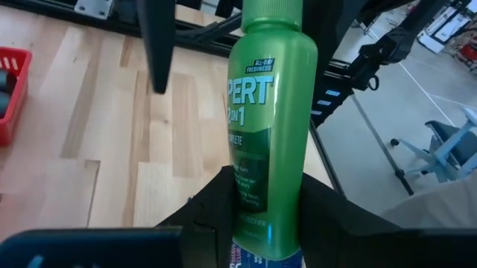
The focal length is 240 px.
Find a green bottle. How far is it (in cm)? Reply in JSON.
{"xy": [273, 55], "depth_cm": 7.9}
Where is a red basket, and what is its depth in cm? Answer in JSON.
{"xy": [16, 58], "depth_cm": 28.3}
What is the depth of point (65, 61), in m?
0.368
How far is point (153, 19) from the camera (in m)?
0.097
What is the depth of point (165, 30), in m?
0.101
